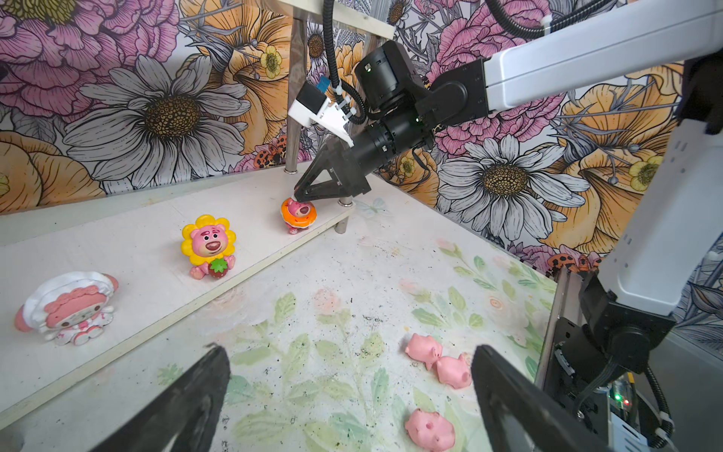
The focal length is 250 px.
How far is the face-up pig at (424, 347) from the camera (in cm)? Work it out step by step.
True size ≈ 3.6 cm
Opposite edges: (416, 360), (432, 337)
Apparent size = √((432 - 416)² + (360 - 337)²) = 28 px
Distance = focal length · true size / apparent size = 250 · 3.6 / 28 = 32.1 cm
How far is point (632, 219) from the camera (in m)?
0.29
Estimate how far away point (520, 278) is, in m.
0.55
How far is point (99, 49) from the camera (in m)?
0.41
